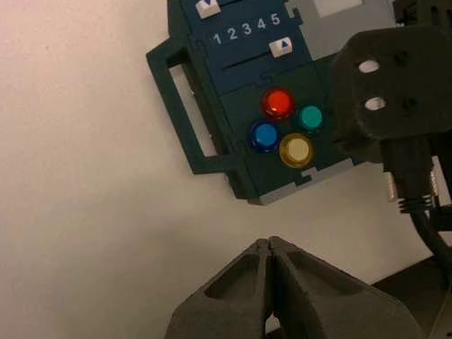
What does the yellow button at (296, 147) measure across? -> roughly 33 millimeters
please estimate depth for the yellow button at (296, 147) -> roughly 358 millimeters
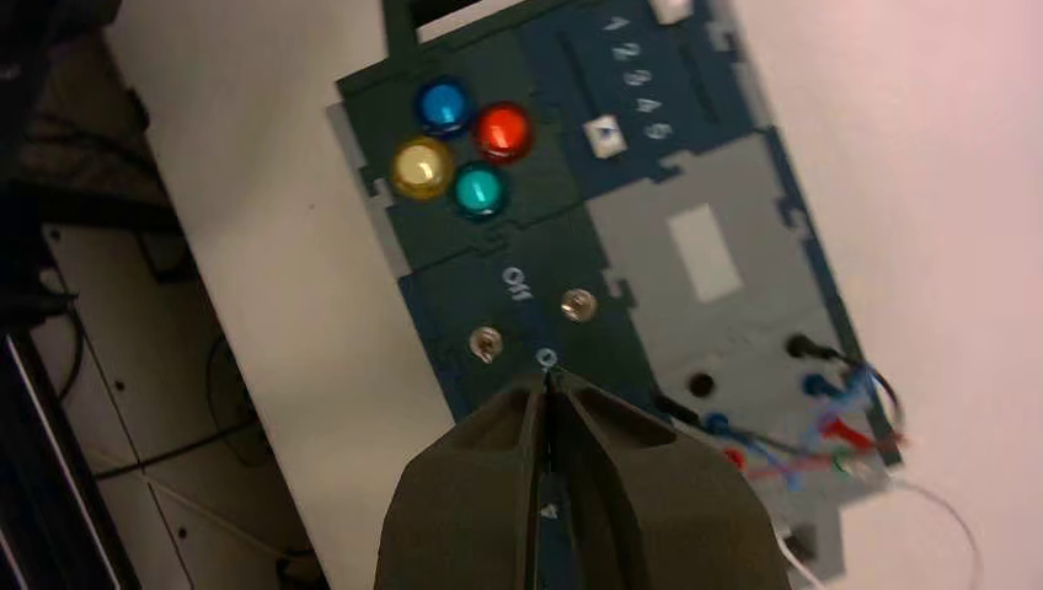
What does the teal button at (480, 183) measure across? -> roughly 25 millimeters
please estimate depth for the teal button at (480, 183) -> roughly 268 millimeters
